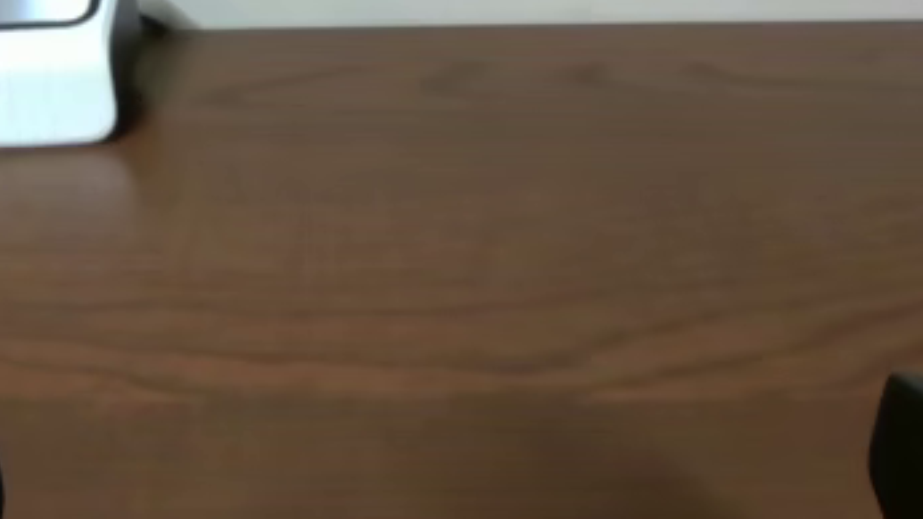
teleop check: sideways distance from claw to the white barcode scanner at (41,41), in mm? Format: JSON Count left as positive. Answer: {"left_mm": 199}
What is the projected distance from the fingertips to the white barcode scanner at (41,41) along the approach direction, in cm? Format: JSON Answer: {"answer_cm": 36.8}
